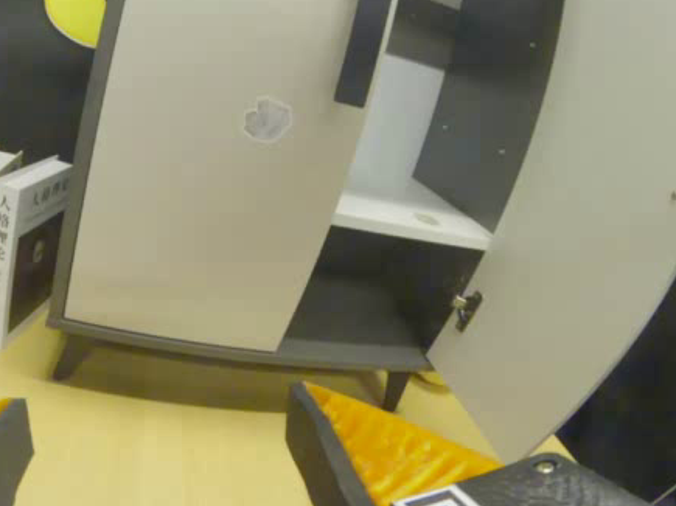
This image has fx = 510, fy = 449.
camera to point (384, 436) distance pls
No need to be exact.
about 5 in

Of point (257, 481) and point (280, 131), which lies nearer to the camera?
point (280, 131)

Find the distance between point (491, 187) and the camera. No need to be exact.
about 26 in

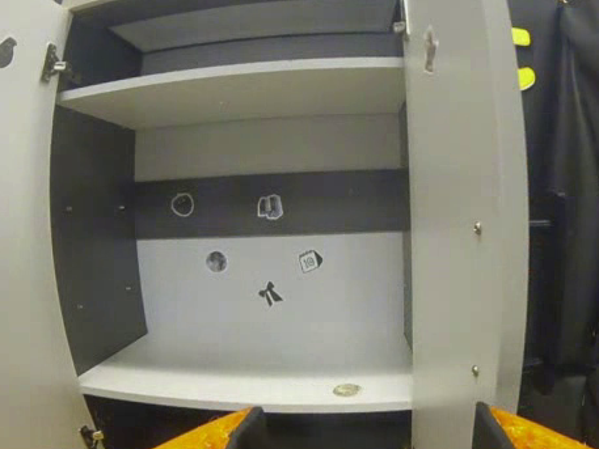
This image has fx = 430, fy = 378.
camera to the shoe cabinet near (261, 149) distance pls
No need to be exact.
about 30 in

Of point (174, 194) and point (462, 72), which lies nearer to the camera?
point (462, 72)

Find the distance between point (168, 17) and the camera. No need to be exact.
about 22 in

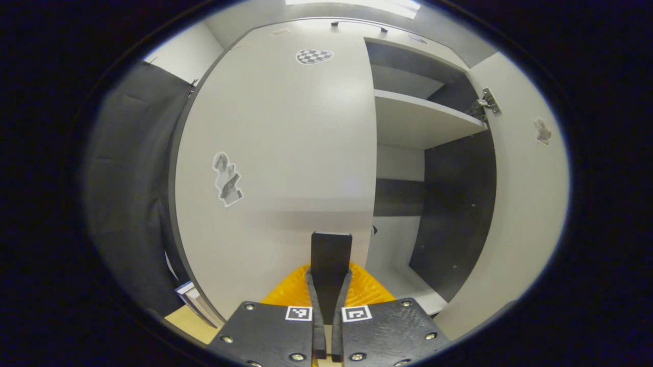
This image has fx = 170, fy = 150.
camera to point (230, 170) distance pls
No need to be exact.
about 6 in

Of point (249, 164) and the handle near (331, 255), which lies nearer to the camera?
the handle near (331, 255)

Find the distance between point (289, 145) and the camera. No need to be exact.
about 6 in

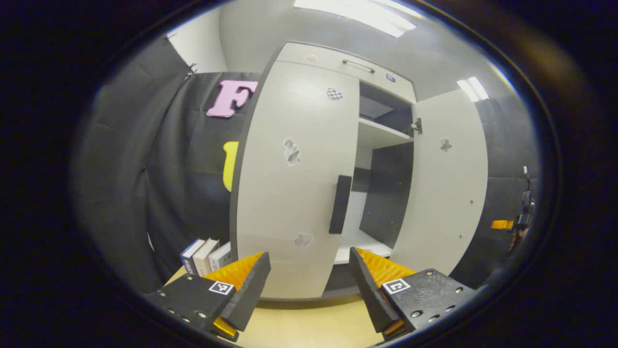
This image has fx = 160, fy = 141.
camera to the white double-door shoe cabinet near (300, 159) distance pls
No need to be exact.
about 11 in

Of point (215, 206) and point (420, 255), which lies nearer to the camera?
point (420, 255)

Find the distance between point (279, 132) and the camera. No need to be exact.
about 11 in

